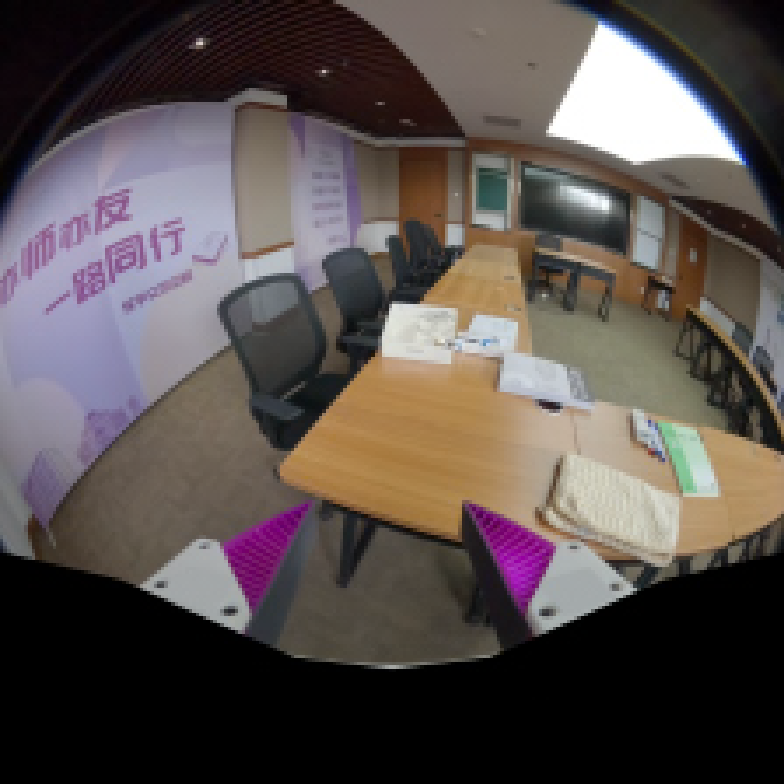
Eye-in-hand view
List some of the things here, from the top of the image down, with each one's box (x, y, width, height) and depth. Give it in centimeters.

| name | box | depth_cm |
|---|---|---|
| purple white banner | [290, 116, 70, 174] | 326.4 |
| wooden door | [399, 147, 49, 98] | 484.9 |
| large black display screen | [522, 164, 108, 92] | 424.6 |
| black mesh office chair | [402, 220, 42, 60] | 270.3 |
| black mesh office chair | [424, 224, 38, 42] | 331.5 |
| black mesh office chair | [385, 234, 42, 70] | 222.7 |
| black mesh office chair | [532, 234, 32, 60] | 414.9 |
| black mesh office chair | [322, 248, 63, 123] | 174.2 |
| black mesh office chair | [217, 273, 133, 179] | 117.6 |
| white box | [382, 304, 76, 60] | 93.9 |
| white book | [469, 315, 49, 39] | 111.0 |
| white book | [497, 354, 98, 56] | 81.1 |

